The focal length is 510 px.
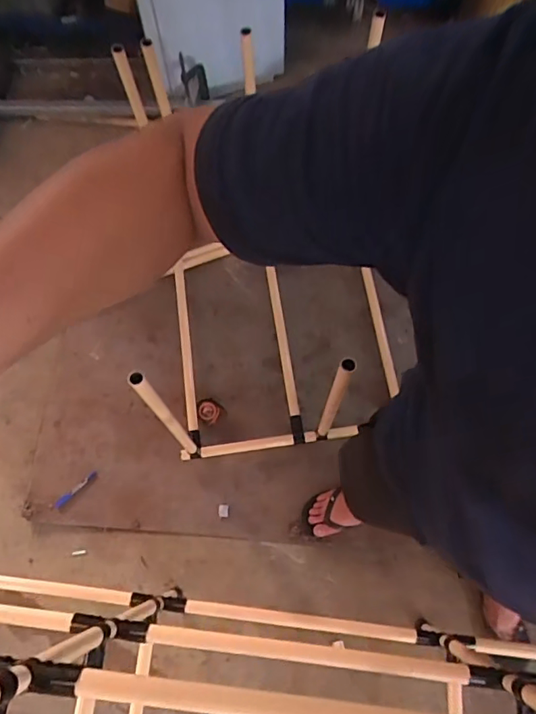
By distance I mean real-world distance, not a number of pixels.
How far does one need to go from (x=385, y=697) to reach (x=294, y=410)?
0.756m

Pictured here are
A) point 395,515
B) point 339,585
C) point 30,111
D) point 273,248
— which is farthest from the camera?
point 30,111

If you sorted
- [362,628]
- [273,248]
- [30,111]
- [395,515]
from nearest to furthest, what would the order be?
[273,248] < [395,515] < [362,628] < [30,111]

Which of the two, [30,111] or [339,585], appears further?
[30,111]

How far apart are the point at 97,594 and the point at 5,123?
186.8cm

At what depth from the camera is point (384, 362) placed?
1669 millimetres

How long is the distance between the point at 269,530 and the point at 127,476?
0.429 meters

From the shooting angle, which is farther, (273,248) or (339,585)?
(339,585)

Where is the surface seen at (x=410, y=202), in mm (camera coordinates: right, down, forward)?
(69, -75, 246)

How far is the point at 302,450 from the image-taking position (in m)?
1.471

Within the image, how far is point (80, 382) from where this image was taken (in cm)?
150.5

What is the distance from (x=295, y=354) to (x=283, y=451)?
0.320 metres

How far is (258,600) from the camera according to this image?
4.434 ft

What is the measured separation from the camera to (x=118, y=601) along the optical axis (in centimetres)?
119.5

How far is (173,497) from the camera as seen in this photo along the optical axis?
142.6 centimetres

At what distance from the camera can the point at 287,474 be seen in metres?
1.463

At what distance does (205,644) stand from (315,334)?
100.2cm

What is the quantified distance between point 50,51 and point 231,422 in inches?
79.33

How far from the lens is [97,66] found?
2334 mm

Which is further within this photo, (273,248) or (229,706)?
(229,706)

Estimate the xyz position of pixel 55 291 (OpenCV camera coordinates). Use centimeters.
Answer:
(-11.9, -3.7, 28.3)

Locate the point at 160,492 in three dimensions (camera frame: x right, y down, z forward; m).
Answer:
(-0.304, 0.382, 1.430)

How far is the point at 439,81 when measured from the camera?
0.230 meters
